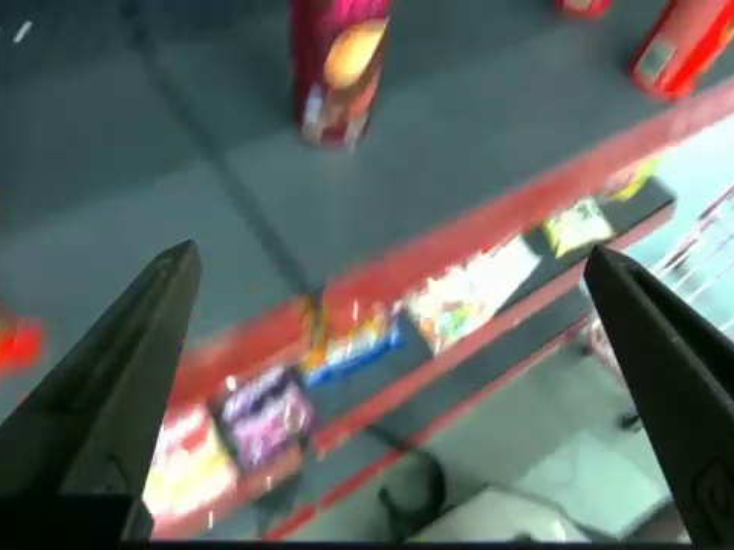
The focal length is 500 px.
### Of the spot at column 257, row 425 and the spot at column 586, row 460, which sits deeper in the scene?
the spot at column 586, row 460

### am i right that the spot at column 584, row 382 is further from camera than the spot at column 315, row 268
yep

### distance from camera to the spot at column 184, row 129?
about 40.2 cm

